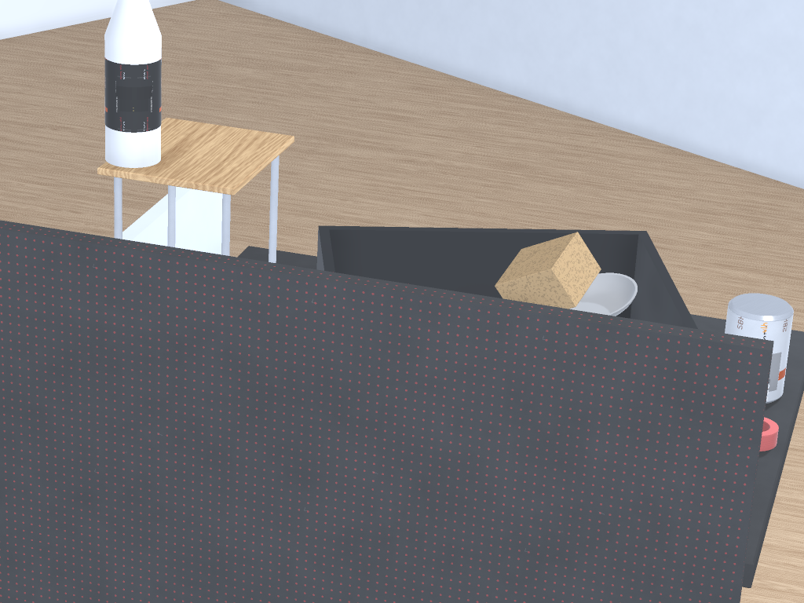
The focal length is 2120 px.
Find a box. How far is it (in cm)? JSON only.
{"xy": [550, 273], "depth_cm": 235.4}
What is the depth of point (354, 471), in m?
1.82
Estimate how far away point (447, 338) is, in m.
1.75
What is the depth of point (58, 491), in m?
1.92
